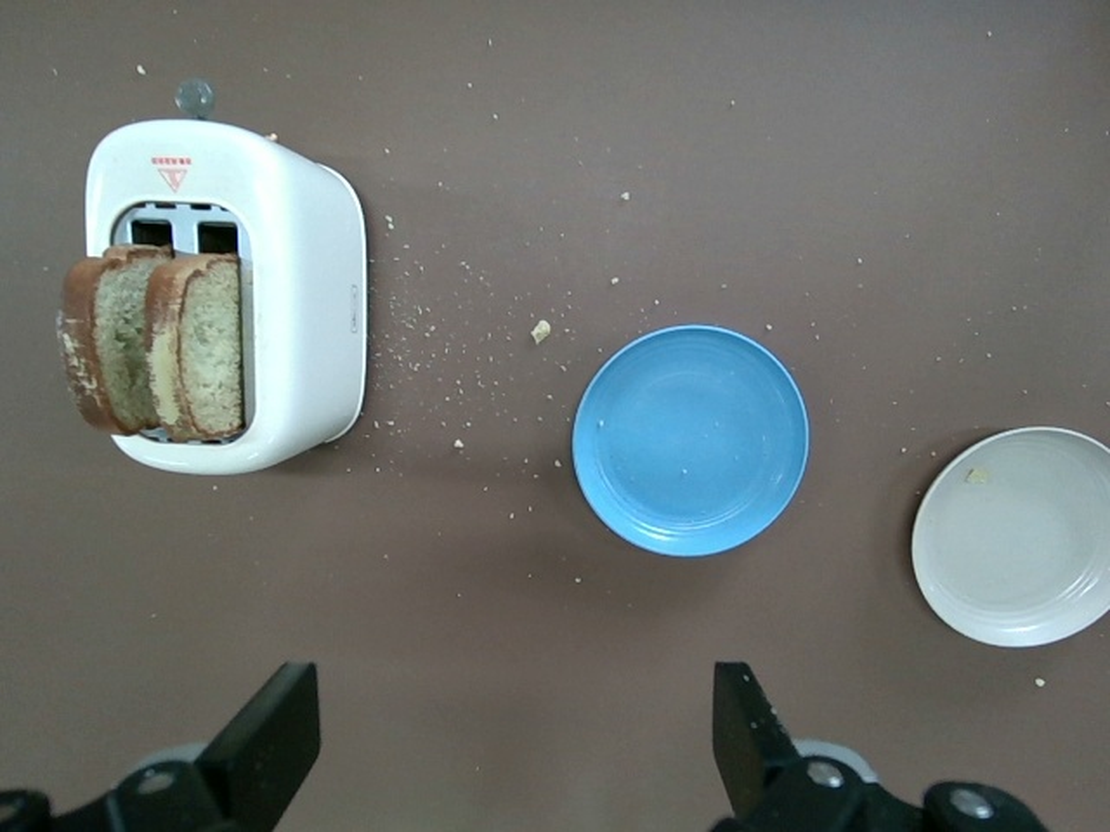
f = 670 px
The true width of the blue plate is one hundred ninety-six millimetres.
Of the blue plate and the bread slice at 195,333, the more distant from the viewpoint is the blue plate.
